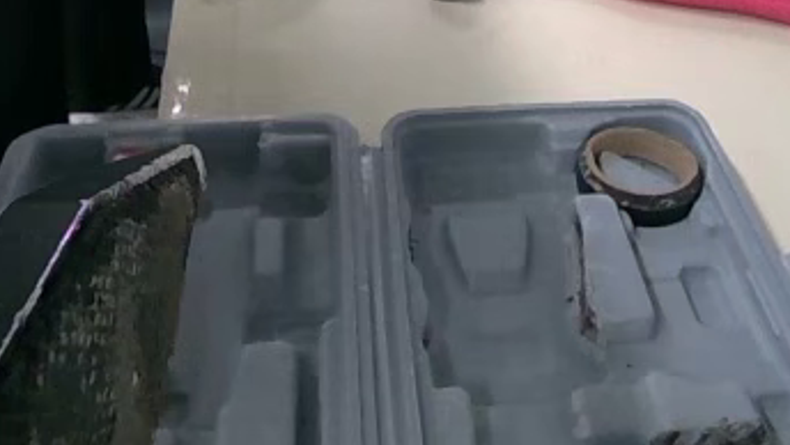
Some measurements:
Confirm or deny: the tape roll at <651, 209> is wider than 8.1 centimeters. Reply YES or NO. NO
